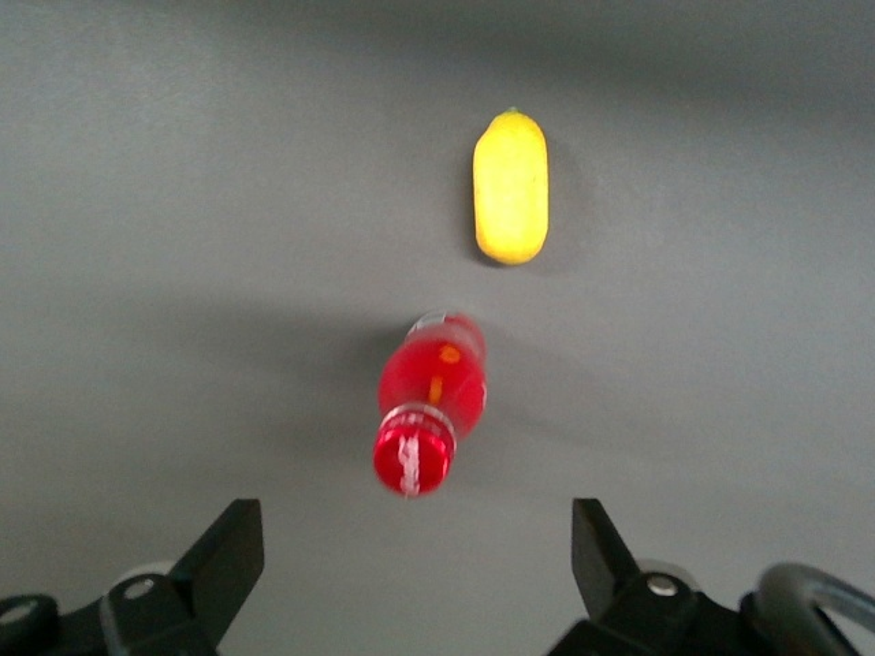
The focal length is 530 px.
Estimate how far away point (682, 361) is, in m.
0.340
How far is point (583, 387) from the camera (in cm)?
34.5
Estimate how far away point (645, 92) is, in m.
0.311
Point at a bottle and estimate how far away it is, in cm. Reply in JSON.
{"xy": [432, 381], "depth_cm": 21.2}
